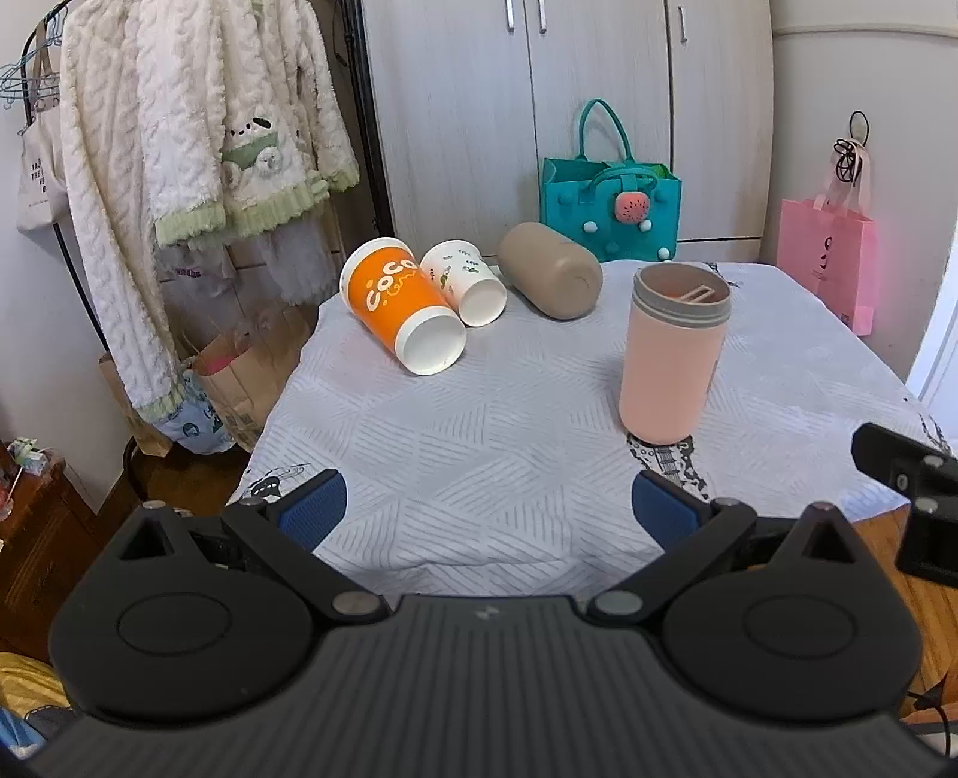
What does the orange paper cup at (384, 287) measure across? About 66 millimetres, judging by the image.
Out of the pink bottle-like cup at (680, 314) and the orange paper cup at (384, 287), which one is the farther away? The orange paper cup is the farther one.
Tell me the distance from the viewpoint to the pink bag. 769 millimetres from the camera.
